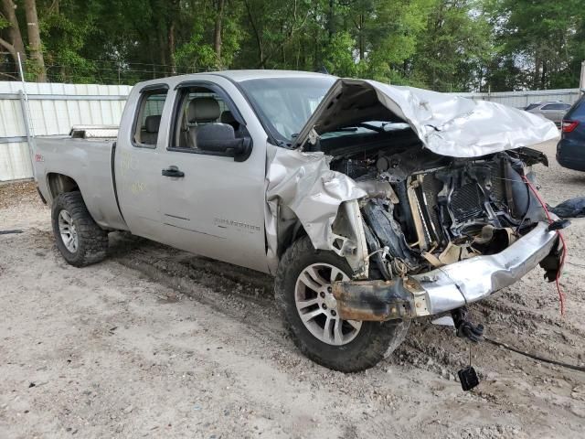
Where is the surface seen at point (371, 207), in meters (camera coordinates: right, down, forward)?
(0.49, -0.08, 2.99)

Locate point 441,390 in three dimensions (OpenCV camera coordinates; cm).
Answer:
(92, 106, 297)

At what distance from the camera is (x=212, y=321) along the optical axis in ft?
13.2

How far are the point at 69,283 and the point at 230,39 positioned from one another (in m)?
18.9

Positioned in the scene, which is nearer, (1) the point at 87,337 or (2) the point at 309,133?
(2) the point at 309,133

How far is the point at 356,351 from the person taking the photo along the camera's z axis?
304 centimetres

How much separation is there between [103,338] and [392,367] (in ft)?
7.37

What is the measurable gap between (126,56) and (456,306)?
30.2 meters

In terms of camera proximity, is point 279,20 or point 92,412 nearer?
point 92,412

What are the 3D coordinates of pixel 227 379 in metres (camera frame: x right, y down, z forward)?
(-0.43, 1.06, 3.20)

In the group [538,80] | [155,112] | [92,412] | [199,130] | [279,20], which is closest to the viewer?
[92,412]

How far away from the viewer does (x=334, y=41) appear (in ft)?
73.5

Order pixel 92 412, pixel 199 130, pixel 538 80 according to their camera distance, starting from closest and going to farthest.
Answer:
pixel 92 412 < pixel 199 130 < pixel 538 80

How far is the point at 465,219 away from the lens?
3488mm

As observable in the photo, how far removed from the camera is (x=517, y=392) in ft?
9.52

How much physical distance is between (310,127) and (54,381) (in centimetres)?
243

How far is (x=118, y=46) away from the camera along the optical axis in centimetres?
2805

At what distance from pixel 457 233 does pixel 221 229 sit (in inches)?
69.4

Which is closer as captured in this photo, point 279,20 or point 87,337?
point 87,337

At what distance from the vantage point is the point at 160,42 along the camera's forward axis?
80.9 ft

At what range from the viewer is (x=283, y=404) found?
2912mm

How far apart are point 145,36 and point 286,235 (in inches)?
1013

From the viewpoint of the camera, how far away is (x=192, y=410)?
2883mm
